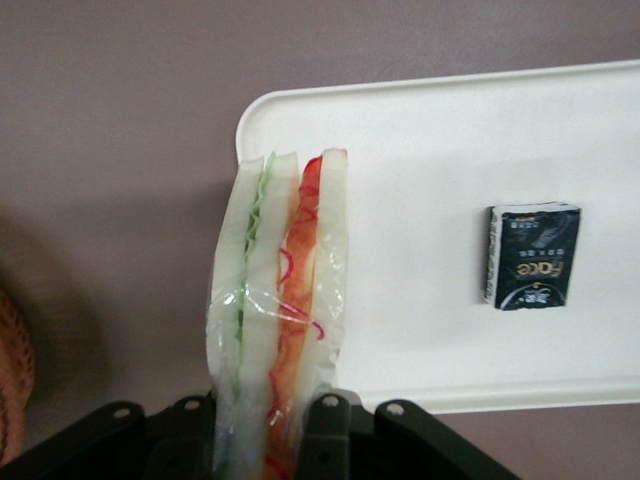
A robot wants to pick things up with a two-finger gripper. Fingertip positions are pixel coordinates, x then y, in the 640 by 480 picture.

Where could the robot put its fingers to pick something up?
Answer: [[366, 64], [376, 107]]

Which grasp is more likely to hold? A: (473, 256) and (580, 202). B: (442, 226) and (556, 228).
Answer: A

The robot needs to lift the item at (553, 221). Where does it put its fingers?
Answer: [[468, 256], [578, 262]]

